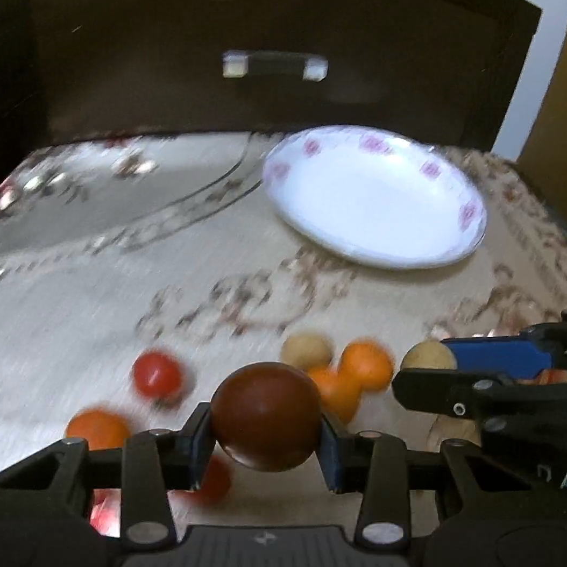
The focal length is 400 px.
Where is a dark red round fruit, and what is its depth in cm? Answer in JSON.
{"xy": [266, 416], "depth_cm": 11.8}
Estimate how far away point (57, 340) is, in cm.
21.9
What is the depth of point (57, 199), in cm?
29.7
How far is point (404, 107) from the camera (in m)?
0.350
